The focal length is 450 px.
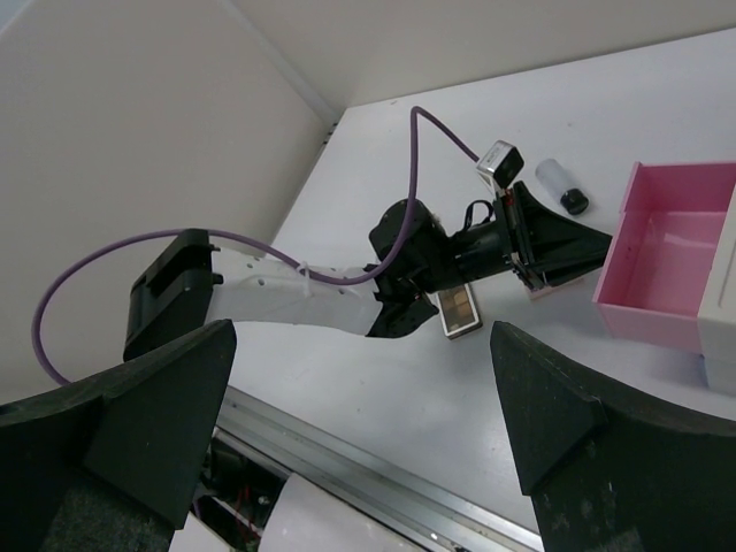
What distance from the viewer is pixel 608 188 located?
59.3cm

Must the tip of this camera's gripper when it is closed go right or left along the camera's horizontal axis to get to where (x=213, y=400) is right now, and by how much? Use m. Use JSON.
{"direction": "left", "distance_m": 0.042}

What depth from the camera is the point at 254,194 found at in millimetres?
1012

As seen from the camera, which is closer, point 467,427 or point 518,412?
point 518,412

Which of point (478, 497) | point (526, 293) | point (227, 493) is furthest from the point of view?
point (227, 493)

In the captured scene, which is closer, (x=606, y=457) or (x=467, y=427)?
(x=606, y=457)

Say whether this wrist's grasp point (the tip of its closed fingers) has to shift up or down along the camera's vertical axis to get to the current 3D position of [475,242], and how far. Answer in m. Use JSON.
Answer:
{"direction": "up", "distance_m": 0.051}

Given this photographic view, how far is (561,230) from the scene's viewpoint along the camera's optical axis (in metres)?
0.441

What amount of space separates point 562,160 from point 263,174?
0.650 m

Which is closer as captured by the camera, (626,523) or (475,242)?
(626,523)

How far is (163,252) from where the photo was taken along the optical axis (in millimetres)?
444

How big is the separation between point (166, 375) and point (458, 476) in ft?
1.595

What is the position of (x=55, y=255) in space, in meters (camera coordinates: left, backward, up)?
(0.538, -0.744, 0.028)

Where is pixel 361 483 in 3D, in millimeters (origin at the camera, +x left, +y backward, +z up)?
(21, -582, -273)

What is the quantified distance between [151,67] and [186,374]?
0.911 meters

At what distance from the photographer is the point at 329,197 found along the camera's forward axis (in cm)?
95.4

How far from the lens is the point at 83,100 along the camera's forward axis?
2.490 feet

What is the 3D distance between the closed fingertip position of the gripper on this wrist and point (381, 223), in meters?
0.332

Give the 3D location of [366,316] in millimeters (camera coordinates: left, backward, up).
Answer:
(13, -492, -48)

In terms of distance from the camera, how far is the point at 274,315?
44.7 cm

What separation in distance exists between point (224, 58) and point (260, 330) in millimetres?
576

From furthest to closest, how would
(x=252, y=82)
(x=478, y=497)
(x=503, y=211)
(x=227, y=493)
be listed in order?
(x=252, y=82) → (x=227, y=493) → (x=478, y=497) → (x=503, y=211)

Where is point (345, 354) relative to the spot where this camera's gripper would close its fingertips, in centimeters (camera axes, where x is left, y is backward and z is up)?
(4.5, -55.7, -10.9)

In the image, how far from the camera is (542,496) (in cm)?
10.2

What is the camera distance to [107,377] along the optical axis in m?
0.094

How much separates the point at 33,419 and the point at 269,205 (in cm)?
101.0

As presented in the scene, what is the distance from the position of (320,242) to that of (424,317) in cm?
40.9
